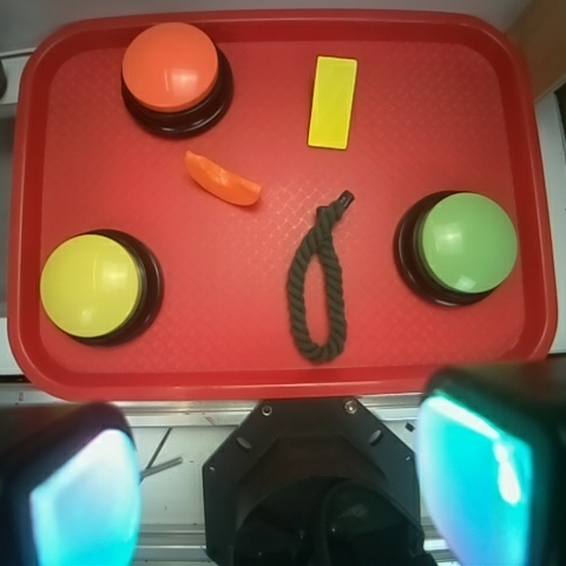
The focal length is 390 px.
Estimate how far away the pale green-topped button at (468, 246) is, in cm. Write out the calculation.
True size ≈ 7.0 cm
Edges: (468, 193), (468, 293)
Apparent size = 293 - 193 = 100 px
Depth = focal length × true size / apparent size = 390 × 7.0 / 100 = 27.3 cm
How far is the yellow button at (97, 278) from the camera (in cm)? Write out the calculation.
True size ≈ 7.1 cm
Edges: (53, 322), (127, 249)
Apparent size = √((127 - 53)² + (322 - 249)²) = 104 px
Depth = focal length × true size / apparent size = 390 × 7.1 / 104 = 26.6 cm
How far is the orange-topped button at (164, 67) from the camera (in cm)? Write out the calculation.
True size ≈ 7.0 cm
Edges: (123, 67), (217, 67)
Apparent size = 217 - 123 = 94 px
Depth = focal length × true size / apparent size = 390 × 7.0 / 94 = 29.0 cm
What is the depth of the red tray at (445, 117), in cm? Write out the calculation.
True size ≈ 41.5 cm
Edges: (13, 211), (545, 197)
Apparent size = √((545 - 13)² + (211 - 197)²) = 532 px
Depth = focal length × true size / apparent size = 390 × 41.5 / 532 = 30.4 cm
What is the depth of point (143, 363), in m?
0.293
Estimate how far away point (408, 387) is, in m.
0.285
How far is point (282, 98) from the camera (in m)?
0.311
